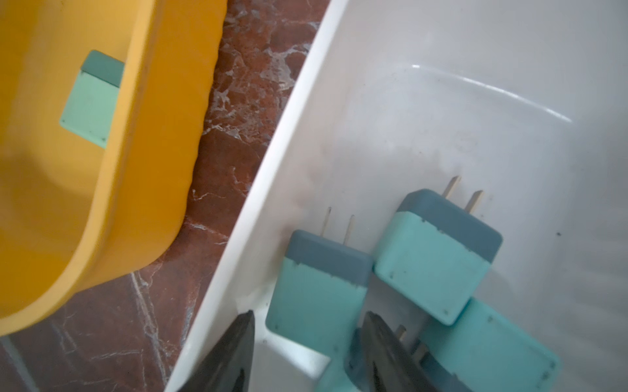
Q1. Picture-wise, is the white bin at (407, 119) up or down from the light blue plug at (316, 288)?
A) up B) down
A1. A

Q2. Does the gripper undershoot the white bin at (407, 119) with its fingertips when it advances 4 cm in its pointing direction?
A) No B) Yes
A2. B

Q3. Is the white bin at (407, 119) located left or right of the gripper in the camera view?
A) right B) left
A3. A

